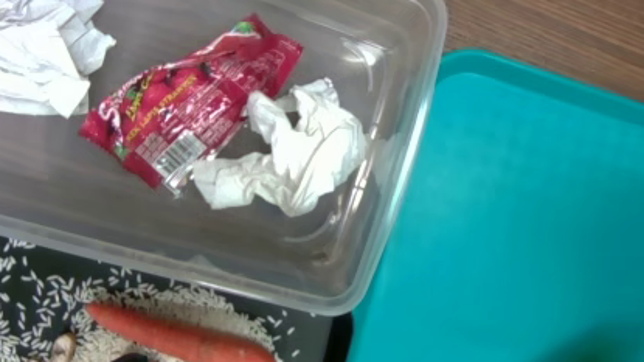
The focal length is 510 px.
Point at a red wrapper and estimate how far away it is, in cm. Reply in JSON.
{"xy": [169, 118], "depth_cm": 32.2}
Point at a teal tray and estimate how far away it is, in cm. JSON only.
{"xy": [584, 194], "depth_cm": 40.1}
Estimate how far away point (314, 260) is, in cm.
36.3
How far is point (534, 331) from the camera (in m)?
0.401
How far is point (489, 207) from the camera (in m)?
0.388
